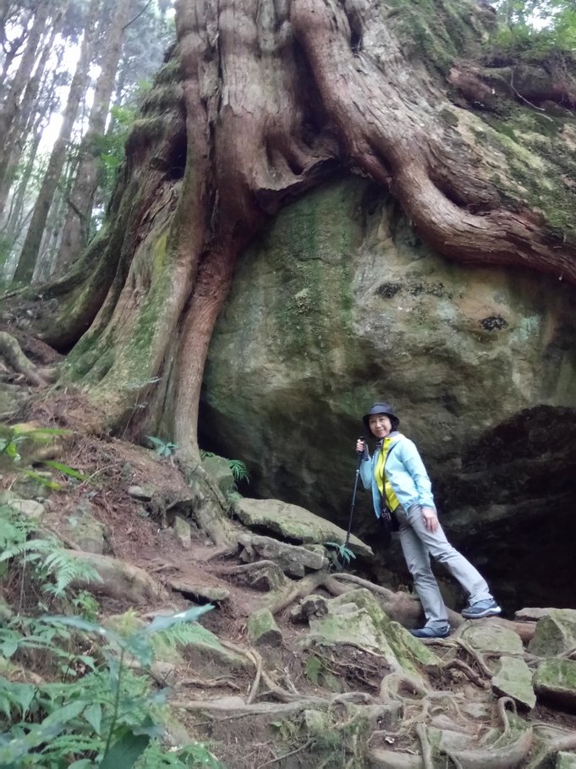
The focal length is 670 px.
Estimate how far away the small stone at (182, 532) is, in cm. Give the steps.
Edge pixels: (181, 517), (183, 548)
Real size ≈ 22.4 cm
Apparent size = √((183 − 181)² + (548 − 517)²) = 31 px
Distance = focal length × real size / apparent size = 670 × 22.4 / 31 = 484.1 cm
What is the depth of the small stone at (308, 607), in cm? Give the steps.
Edge pixels: (288, 618), (327, 600)
Real size ≈ 25.6 cm
Apparent size = √((327 − 288)² + (618 − 600)²) = 43 px
Distance = focal length × real size / apparent size = 670 × 25.6 / 43 = 398.9 cm
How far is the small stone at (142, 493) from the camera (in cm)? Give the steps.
Edge pixels: (126, 489), (153, 496)
Real size ≈ 19.4 cm
Apparent size = √((153 − 126)² + (496 − 489)²) = 28 px
Distance = focal length × real size / apparent size = 670 × 19.4 / 28 = 464.2 cm
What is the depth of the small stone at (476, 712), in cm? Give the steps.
Edge pixels: (463, 711), (488, 711)
Real size ≈ 13.1 cm
Apparent size = 488 − 463 = 25 px
Distance = focal length × real size / apparent size = 670 × 13.1 / 25 = 351.1 cm
